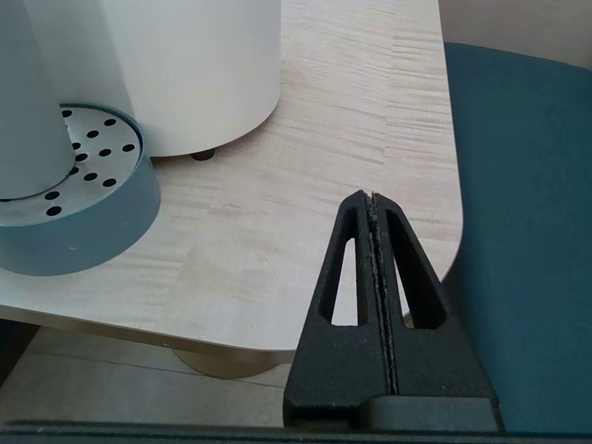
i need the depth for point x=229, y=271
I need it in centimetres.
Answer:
about 27.6 cm
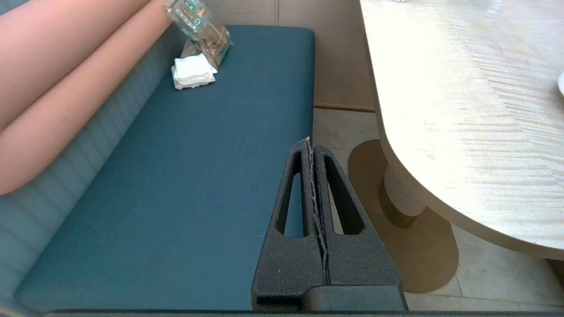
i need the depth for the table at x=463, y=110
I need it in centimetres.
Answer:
about 41.2 cm
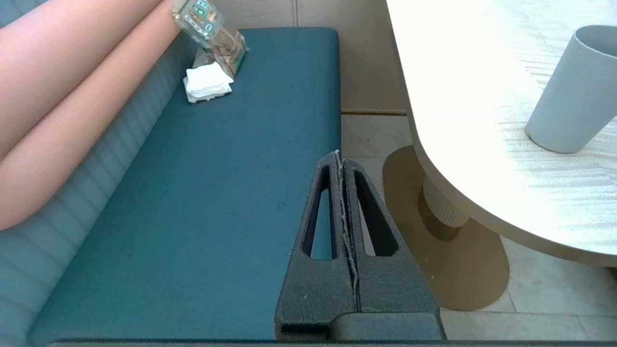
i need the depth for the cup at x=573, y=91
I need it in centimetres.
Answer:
about 30.1 cm
